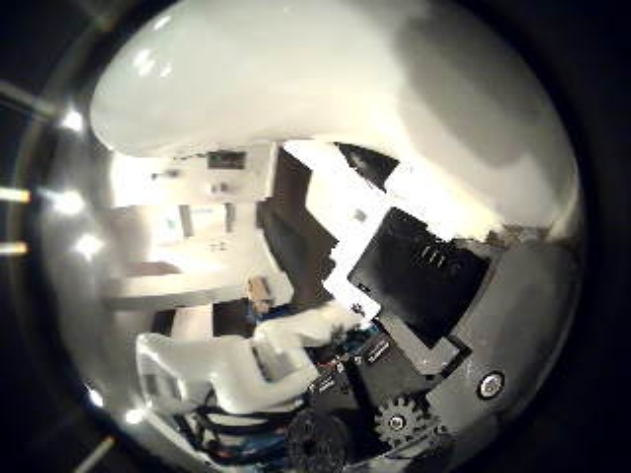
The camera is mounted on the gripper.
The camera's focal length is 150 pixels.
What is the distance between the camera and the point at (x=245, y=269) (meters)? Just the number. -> 2.57
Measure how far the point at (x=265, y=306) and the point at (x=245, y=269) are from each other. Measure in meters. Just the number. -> 0.81
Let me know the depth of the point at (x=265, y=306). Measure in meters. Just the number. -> 2.17
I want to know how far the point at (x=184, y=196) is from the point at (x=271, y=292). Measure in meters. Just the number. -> 2.24
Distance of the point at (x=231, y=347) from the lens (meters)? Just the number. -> 0.20
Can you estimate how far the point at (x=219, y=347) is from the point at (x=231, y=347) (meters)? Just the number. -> 0.02
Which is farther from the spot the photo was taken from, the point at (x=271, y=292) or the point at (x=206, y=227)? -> point at (x=206, y=227)
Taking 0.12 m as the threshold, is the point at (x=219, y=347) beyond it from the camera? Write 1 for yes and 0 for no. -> 1
